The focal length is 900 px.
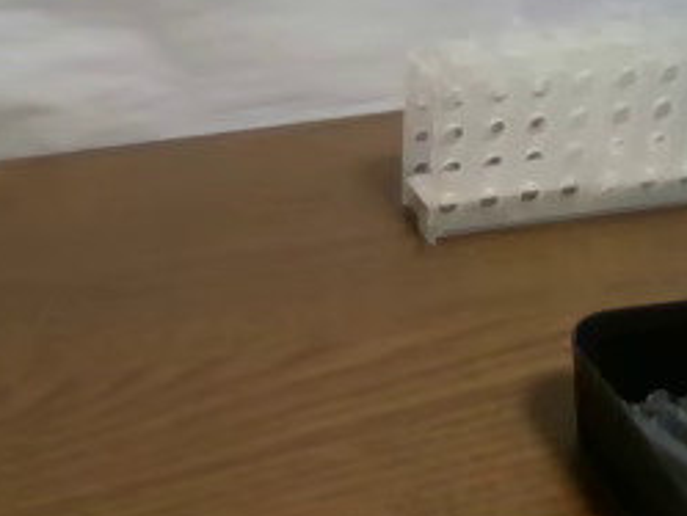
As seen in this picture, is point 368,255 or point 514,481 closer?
point 514,481

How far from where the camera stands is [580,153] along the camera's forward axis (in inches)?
19.33

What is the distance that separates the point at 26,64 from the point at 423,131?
27.6 centimetres

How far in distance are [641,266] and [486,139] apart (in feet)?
0.321

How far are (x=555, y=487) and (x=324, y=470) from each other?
3.27 inches

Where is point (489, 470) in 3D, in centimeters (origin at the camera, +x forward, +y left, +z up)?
(34.4, -5.3, -7.9)

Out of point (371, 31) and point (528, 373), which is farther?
point (371, 31)

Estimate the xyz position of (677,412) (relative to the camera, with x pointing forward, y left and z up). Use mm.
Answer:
(366, -125, -59)

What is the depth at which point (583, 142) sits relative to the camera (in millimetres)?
487

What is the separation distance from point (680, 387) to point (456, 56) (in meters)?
0.197

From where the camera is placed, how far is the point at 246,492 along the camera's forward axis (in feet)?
1.083

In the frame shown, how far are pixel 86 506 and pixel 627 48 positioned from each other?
34.5 cm

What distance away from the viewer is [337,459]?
34.6cm

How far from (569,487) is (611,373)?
4.8 centimetres

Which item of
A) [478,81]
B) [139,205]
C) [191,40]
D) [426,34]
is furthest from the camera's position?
[426,34]

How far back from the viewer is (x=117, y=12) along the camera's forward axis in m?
0.575

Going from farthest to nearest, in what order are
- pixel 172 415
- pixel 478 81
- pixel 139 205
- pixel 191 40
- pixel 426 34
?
1. pixel 426 34
2. pixel 191 40
3. pixel 139 205
4. pixel 478 81
5. pixel 172 415

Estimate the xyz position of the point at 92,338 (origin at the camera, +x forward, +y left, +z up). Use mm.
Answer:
(416, 121, -38)

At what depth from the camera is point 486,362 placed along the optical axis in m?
0.401

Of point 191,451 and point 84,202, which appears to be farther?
point 84,202

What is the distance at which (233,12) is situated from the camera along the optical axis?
59.4 cm

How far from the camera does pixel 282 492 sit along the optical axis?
0.331 metres

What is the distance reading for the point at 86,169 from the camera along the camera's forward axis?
0.580 meters
